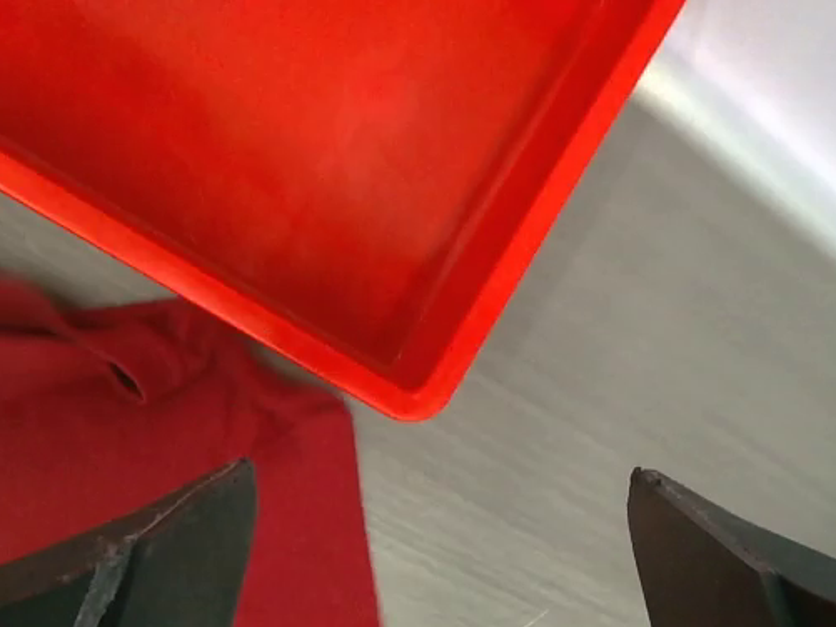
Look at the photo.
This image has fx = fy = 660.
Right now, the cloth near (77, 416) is 25.5 cm from the gripper tips.
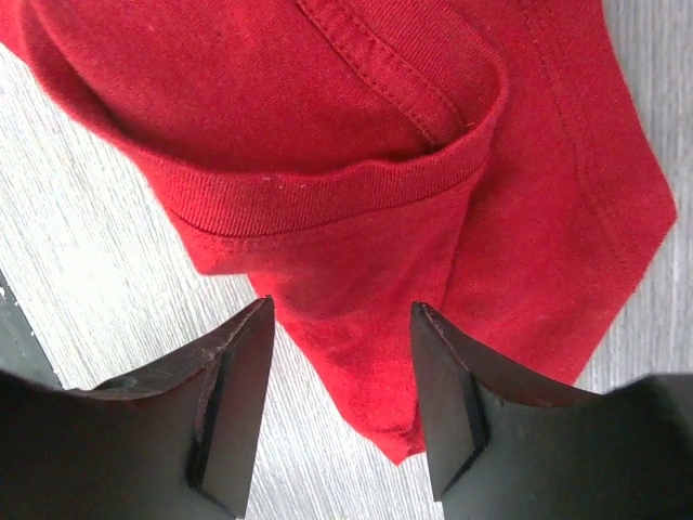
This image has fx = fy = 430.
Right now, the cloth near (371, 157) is 5.8 cm from the gripper tips.
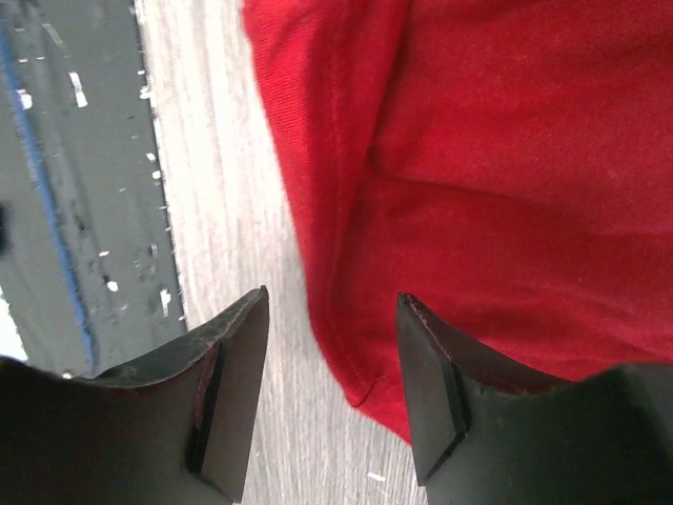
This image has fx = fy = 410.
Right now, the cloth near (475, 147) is 7.1 cm from the gripper tips.
